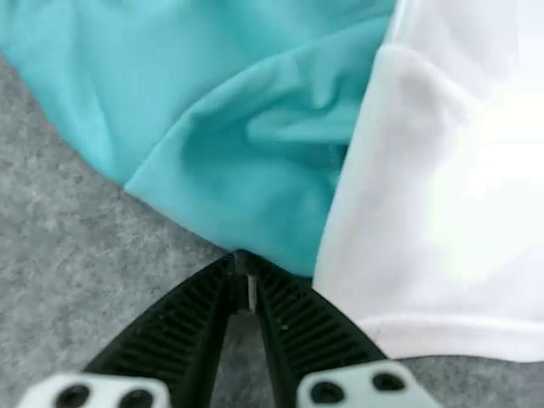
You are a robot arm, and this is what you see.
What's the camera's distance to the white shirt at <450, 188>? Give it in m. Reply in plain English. From the viewpoint of this photo, the white shirt at <450, 188> is 0.143m away.
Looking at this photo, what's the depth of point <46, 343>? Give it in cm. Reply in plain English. Seen from the camera, point <46, 343> lies at a depth of 12.6cm.
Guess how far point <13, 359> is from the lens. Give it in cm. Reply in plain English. The depth of point <13, 359> is 12.5cm.
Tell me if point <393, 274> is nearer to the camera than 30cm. yes
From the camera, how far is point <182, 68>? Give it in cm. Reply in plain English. In camera coordinates, point <182, 68> has a depth of 12.9cm.
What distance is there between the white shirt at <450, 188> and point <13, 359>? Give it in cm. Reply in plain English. As the crow flies, the white shirt at <450, 188> to point <13, 359> is 16.1cm.
